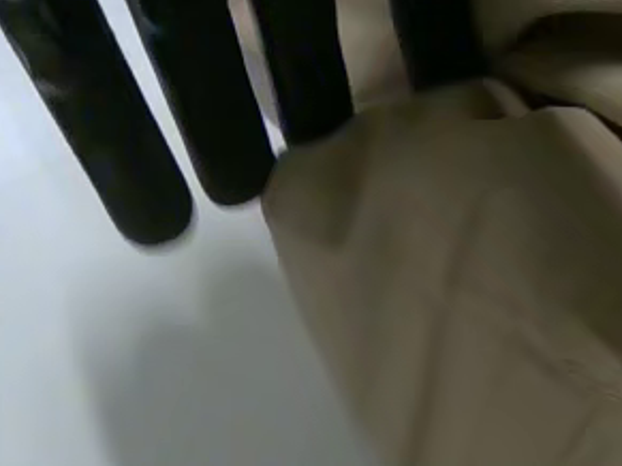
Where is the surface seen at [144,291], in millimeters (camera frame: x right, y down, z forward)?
(-40, 15, 211)

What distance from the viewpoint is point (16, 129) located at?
11.16 inches

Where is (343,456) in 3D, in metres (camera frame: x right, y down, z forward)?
(0.007, 0.046, 0.169)

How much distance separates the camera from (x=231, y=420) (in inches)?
7.10

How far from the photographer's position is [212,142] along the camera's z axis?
134 mm

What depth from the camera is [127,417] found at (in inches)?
7.33

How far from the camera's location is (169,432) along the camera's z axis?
18.1 centimetres

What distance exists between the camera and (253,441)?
0.176m

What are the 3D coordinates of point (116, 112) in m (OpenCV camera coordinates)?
(-0.026, -0.016, 0.121)

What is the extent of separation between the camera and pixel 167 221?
13.1cm

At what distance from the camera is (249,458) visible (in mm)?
173

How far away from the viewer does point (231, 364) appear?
0.190m
